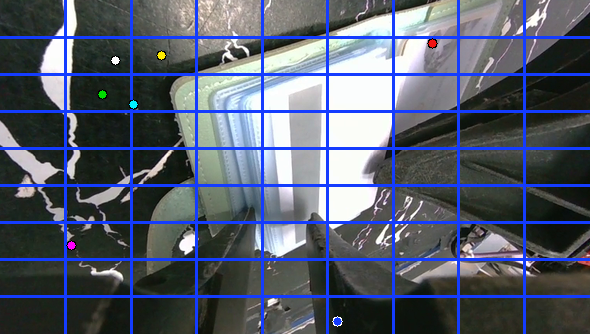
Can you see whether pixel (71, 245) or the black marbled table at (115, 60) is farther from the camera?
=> pixel (71, 245)
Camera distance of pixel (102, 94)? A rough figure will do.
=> 87 mm
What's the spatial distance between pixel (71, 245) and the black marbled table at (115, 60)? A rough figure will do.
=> 67 mm
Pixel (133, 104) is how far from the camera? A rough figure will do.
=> 93 mm
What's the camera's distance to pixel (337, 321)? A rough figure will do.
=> 60 mm
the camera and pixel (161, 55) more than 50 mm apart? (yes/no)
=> yes
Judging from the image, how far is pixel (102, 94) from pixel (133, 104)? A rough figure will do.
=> 8 mm
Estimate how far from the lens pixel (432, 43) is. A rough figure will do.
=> 141 mm
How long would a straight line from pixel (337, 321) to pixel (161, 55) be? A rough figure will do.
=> 78 mm
